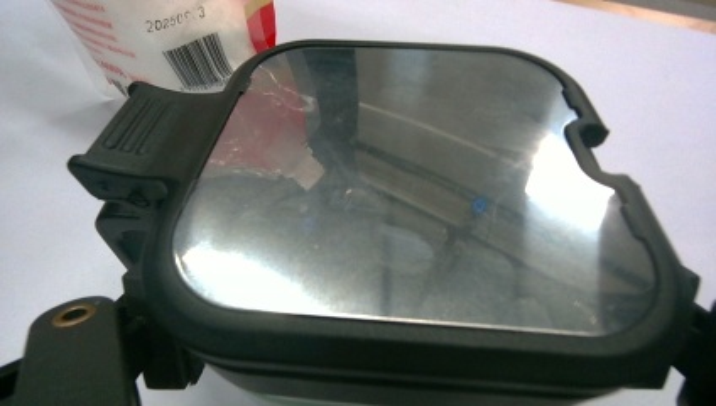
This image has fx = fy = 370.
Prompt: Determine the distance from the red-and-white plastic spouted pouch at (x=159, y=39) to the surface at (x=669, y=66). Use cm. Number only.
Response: 29.2

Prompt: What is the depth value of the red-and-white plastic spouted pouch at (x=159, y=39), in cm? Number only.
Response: 14.0

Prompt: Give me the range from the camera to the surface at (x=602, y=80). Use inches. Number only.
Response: 8.8

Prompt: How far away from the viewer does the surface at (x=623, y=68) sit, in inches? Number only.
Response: 9.2

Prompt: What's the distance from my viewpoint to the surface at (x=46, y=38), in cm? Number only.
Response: 26.1

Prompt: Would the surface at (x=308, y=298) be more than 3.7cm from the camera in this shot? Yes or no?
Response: Yes.

